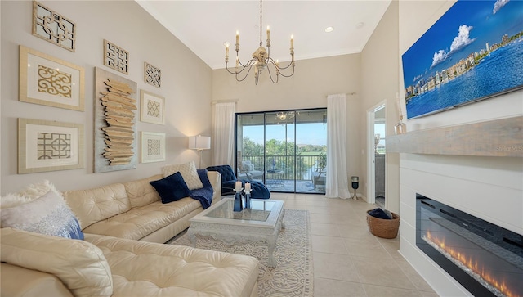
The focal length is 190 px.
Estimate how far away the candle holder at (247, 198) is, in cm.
247.5
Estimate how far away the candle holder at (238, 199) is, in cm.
237.1
